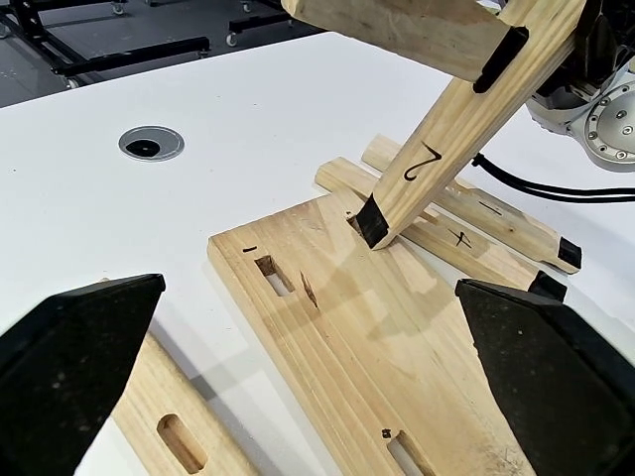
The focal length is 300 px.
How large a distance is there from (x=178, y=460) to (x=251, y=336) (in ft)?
0.27

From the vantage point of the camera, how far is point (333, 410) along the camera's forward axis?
165mm

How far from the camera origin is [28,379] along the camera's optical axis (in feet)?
0.16

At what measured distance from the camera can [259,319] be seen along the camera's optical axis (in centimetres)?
19.1

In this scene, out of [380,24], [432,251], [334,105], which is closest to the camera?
[380,24]

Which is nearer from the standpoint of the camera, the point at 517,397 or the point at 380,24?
the point at 517,397

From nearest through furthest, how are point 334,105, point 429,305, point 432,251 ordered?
point 429,305 < point 432,251 < point 334,105

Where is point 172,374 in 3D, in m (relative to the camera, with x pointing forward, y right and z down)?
(0.165, -0.079, 0.062)

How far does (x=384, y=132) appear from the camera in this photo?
1.352 ft

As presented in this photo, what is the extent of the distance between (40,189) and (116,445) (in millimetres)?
219

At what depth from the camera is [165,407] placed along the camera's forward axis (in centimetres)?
15.5

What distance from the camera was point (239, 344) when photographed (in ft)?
0.67

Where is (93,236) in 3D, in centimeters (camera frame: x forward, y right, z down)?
(23.3, -17.3, -1.8)

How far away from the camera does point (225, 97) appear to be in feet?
1.26

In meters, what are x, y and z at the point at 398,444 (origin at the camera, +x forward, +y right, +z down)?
(0.164, 0.044, 0.100)

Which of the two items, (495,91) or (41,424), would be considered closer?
(41,424)

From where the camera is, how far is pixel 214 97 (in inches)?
14.96

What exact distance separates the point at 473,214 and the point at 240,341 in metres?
0.25

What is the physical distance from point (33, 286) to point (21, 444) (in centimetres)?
21.2

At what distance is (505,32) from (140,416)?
0.25 meters

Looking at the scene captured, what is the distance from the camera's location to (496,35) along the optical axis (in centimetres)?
13.6

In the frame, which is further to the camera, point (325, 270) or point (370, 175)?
point (370, 175)

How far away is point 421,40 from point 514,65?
59mm
